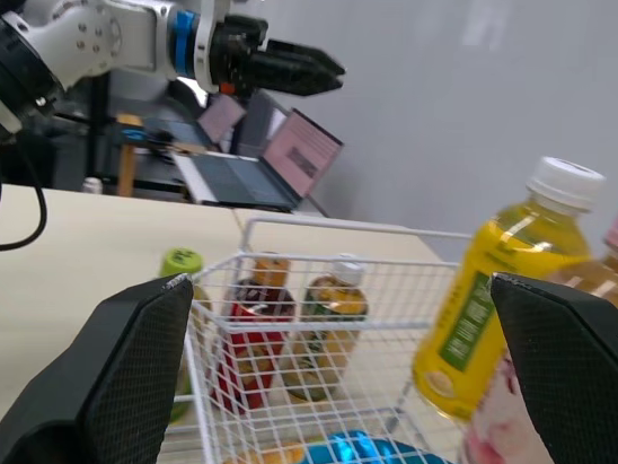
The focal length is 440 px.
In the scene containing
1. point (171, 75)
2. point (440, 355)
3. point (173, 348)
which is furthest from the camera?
point (171, 75)

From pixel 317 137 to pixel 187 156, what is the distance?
36.0 cm

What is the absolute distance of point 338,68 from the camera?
0.390 meters

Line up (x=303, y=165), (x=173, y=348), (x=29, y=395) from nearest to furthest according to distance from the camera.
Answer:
(x=29, y=395), (x=173, y=348), (x=303, y=165)

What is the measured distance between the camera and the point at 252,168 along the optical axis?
123.2 centimetres

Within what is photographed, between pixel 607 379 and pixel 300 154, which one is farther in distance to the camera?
pixel 300 154

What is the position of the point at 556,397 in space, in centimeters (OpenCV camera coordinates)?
(4.4, 3.0, 7.7)

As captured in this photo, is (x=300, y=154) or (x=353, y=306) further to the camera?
(x=300, y=154)

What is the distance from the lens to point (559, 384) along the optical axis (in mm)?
76

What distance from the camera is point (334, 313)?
40.9 cm

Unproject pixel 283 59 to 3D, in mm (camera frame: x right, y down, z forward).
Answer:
(-22, -145, 374)

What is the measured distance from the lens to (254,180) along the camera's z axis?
1.159 meters

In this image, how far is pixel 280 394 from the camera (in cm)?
43.9

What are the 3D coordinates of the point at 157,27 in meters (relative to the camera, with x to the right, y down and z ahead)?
(-0.127, -0.170, 0.368)

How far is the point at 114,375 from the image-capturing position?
6.2cm

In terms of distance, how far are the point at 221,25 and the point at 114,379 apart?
372 millimetres

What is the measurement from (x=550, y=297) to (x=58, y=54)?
369 mm

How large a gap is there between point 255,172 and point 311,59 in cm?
84.9

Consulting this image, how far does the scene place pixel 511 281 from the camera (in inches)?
3.81

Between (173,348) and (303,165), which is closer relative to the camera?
(173,348)

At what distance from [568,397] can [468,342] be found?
0.198 metres

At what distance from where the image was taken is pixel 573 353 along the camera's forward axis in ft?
0.237

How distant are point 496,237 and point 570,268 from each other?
0.136 feet
